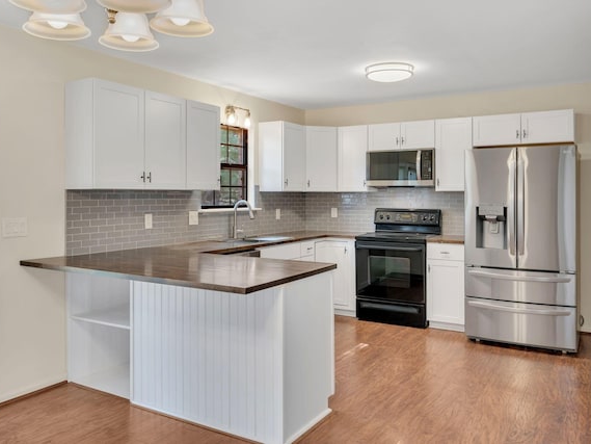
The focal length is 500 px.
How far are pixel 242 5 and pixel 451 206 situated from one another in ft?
11.0

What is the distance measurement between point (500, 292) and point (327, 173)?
7.30ft

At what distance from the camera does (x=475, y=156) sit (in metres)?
4.37

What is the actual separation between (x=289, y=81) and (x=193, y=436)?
10.3 feet

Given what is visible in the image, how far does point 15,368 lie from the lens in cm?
308

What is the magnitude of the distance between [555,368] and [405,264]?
1.58 metres

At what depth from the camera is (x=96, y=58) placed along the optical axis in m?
3.55

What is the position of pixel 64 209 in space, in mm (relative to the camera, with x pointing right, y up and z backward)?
(-1566, 85, -3340)

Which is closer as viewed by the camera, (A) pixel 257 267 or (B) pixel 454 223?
(A) pixel 257 267

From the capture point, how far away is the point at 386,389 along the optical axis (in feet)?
10.8

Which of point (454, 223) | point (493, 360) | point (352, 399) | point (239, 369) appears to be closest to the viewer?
point (239, 369)

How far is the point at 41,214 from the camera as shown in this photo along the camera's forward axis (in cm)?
319

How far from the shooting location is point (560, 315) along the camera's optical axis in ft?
13.5

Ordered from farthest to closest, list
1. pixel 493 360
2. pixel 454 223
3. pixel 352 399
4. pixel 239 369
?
pixel 454 223 > pixel 493 360 > pixel 352 399 > pixel 239 369

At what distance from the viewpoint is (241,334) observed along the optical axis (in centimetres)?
262

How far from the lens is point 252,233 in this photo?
5252 millimetres

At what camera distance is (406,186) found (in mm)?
5213

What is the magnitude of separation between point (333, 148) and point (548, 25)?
9.04 ft

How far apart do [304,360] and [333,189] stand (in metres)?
3.14

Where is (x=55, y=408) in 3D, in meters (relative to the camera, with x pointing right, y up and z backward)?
(-1.45, -1.13, -2.98)

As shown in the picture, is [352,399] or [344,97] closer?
[352,399]

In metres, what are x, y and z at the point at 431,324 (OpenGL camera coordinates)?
(1.34, -1.01, -4.92)
